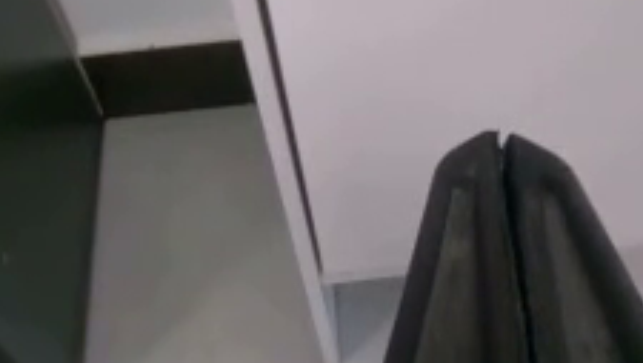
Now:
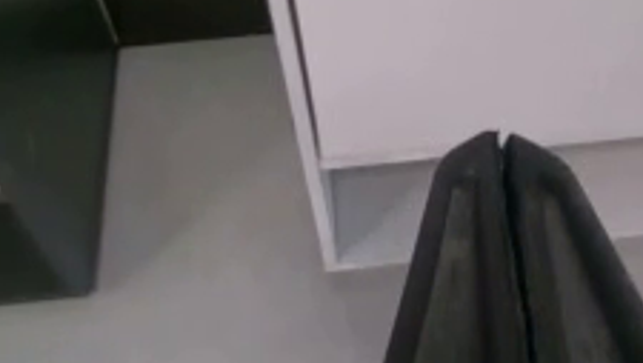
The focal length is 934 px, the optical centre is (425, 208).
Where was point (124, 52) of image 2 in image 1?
[110, 125]
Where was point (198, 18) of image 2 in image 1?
[189, 87]
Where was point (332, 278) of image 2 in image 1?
out of view
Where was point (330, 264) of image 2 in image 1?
out of view
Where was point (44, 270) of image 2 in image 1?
out of view
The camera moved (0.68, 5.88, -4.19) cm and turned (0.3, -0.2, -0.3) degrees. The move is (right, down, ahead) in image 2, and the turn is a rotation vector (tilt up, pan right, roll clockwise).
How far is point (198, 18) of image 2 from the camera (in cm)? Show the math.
Match in image 1: (189, 87)
Lens distortion: small
With the camera's turn undone = (189, 87) rotated by (-0.3, 0.2, 0.3) degrees = (193, 91)
Shift in y = 91 − 18 = 73 px
Pixels from centre = 91 − 208 = -117 px
Depth = (focal length × move down − pixels from centre × move ahead) ÷ shift = (934 × 5.88 − (-117) × (-4.19)) ÷ 73 = (5491.92 − 490.23) ÷ 73 = 5001.69 ÷ 73 = 68.5 cm
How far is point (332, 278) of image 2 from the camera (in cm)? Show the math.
Match in image 1: out of view, so can't triangulate
Estimated depth ≈ 58.5 cm
